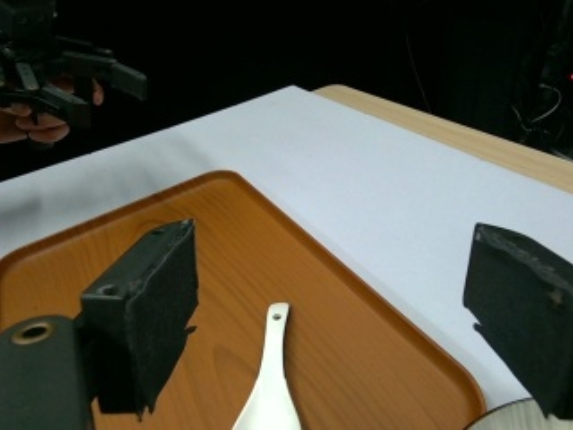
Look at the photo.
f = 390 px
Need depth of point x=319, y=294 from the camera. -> around 31.0 centimetres
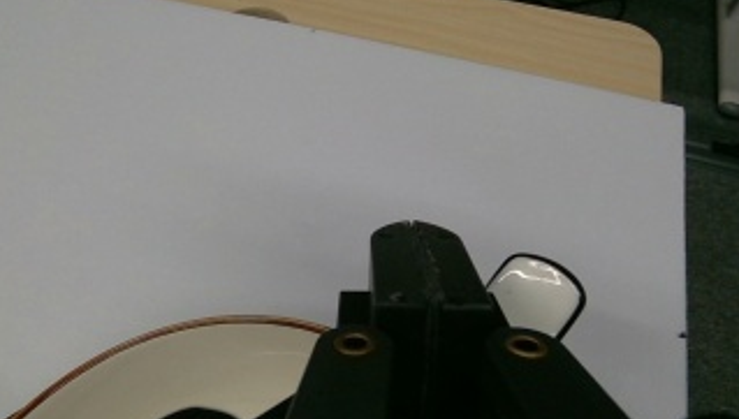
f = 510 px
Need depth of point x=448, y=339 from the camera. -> around 7.9 centimetres
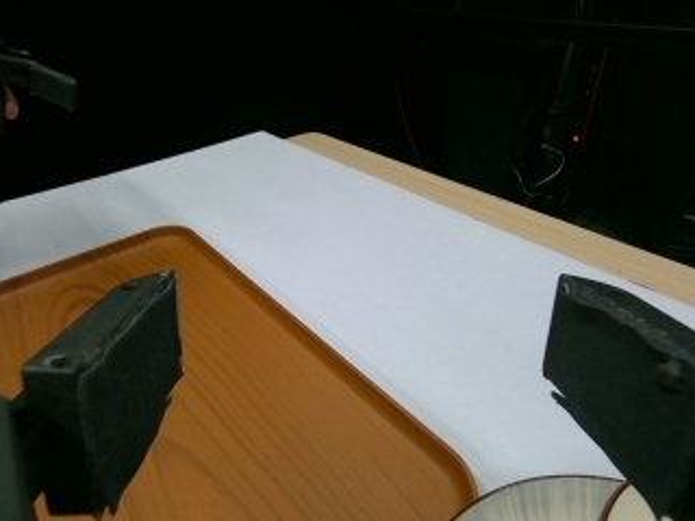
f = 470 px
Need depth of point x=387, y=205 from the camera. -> around 51.7 centimetres
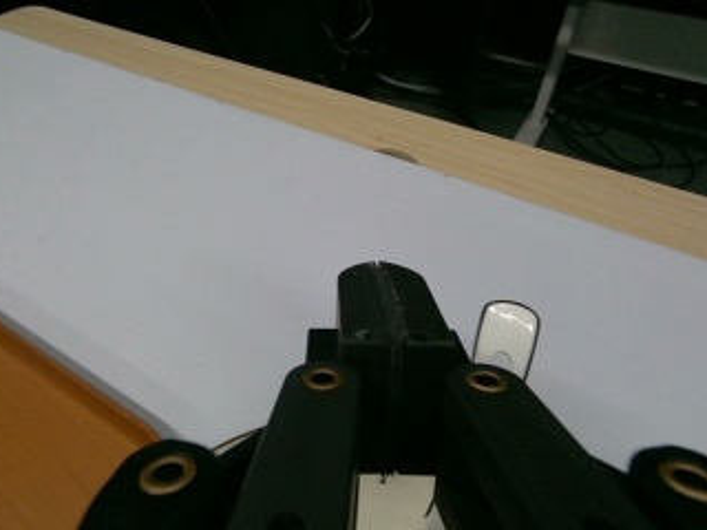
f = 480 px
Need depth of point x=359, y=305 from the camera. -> around 9.1 centimetres
